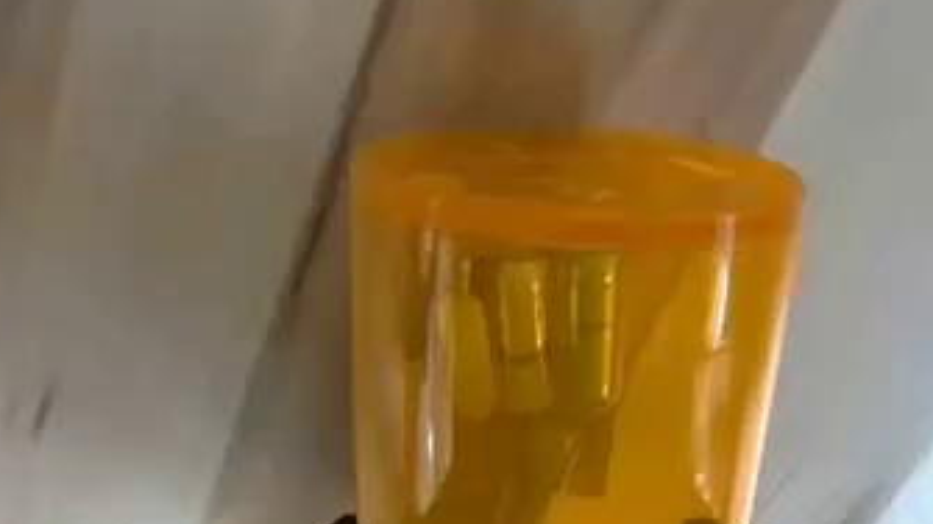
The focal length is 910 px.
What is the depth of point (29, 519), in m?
0.120
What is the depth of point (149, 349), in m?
0.108
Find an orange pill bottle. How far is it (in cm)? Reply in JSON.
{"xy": [561, 508], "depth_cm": 7.8}
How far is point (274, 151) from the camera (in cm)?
9.7
